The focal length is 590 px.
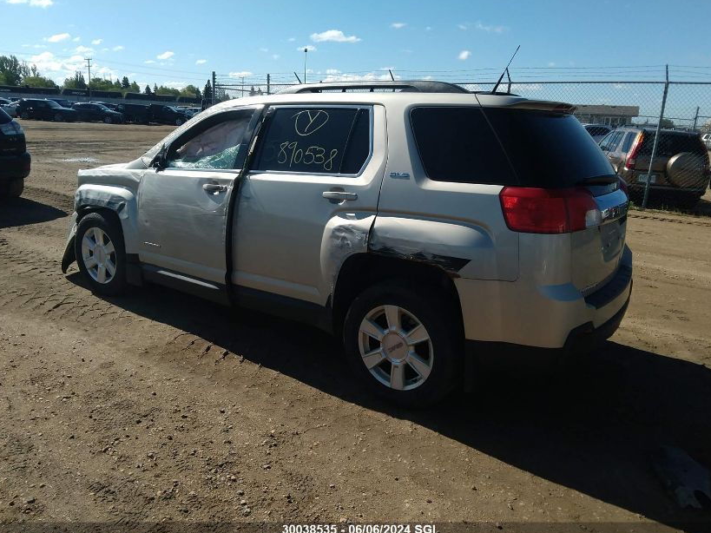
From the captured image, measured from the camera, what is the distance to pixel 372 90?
4.04m

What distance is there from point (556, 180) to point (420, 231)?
781 mm

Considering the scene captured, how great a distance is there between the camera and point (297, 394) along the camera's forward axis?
12.6ft

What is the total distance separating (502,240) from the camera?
3.11 meters

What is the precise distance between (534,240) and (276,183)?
1.84 meters

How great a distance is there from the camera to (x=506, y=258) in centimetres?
310

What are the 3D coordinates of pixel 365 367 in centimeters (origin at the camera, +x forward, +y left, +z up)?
(376, -6, -64)

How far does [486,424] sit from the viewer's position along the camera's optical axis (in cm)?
356

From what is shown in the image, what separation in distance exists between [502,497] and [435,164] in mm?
1822

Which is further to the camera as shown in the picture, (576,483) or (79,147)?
(79,147)

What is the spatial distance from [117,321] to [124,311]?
0.25 meters

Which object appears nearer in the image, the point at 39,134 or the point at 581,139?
the point at 581,139

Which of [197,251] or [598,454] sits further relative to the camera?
[197,251]

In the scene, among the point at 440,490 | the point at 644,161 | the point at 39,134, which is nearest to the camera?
the point at 440,490

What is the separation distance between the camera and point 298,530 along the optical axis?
2.64 meters

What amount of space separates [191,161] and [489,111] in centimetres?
255

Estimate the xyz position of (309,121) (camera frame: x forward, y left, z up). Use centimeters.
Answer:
(410, 32, 101)

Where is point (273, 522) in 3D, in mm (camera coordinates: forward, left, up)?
(2689, 375, -1164)

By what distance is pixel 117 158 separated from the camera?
17.2 m

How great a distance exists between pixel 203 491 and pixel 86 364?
5.79ft

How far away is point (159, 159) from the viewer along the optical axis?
4962mm

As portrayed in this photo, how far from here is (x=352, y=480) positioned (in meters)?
2.99

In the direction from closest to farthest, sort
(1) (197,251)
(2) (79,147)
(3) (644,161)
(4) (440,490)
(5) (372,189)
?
(4) (440,490)
(5) (372,189)
(1) (197,251)
(3) (644,161)
(2) (79,147)
